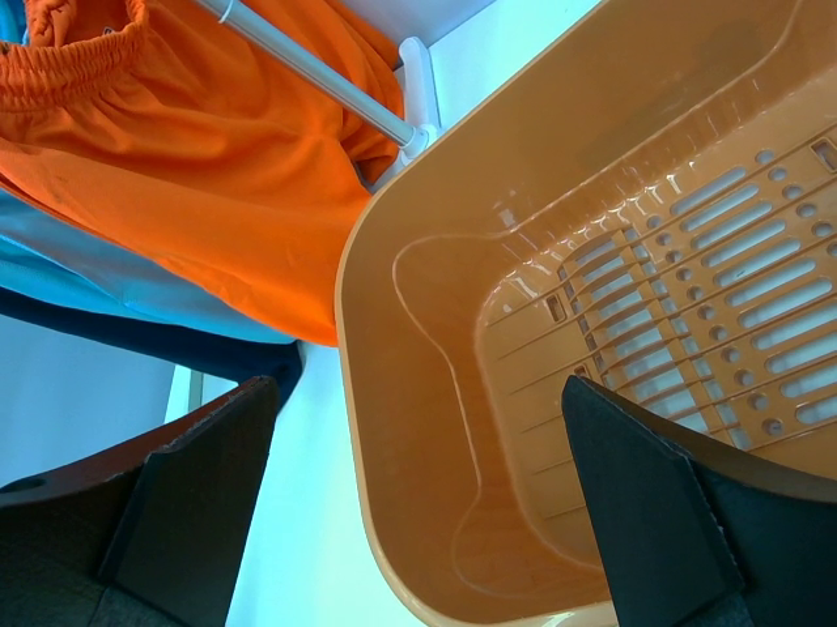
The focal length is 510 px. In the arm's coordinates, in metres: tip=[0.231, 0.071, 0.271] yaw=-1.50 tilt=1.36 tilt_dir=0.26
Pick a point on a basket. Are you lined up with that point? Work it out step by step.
Basket: at (623, 222)
Going straight down, the gripper lands at: (678, 468)
Offset right in the picture ≈ 0.000 m
Offset up in the picture ≈ 0.177 m
Picture right, in the arm's axes = (cos(yaw), sin(yaw)) = (cos(-1.50), sin(-1.50)) = (0.071, -0.997)
Picture up, in the arm's axes = (-sin(yaw), cos(yaw)) = (0.997, 0.071)
Move = offset right × picture right + offset up × picture up = 0.000 × (0.071, -0.997) + 0.177 × (0.997, 0.071) = (0.176, 0.013) m
New position = tip + move = (0.231, 0.071) + (0.176, 0.013) = (0.407, 0.084) m
Length of the move = √(0.176² + 0.013²) = 0.176 m
Lined up (within 0.02 m)? 0.176 ≥ 0.02, so no
